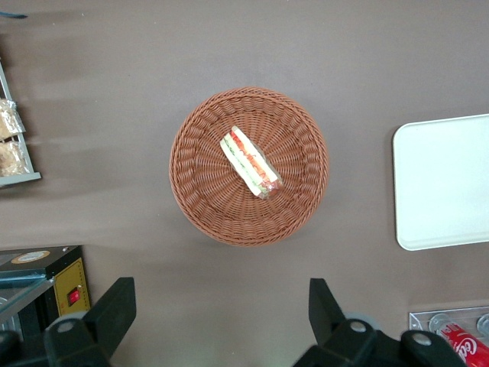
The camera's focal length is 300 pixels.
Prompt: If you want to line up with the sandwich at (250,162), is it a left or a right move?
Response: Right

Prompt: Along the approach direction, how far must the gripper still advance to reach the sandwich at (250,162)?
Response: Approx. 13.7 inches

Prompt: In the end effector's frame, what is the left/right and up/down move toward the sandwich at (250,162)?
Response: Right by 0.8 inches, then up by 1.5 inches

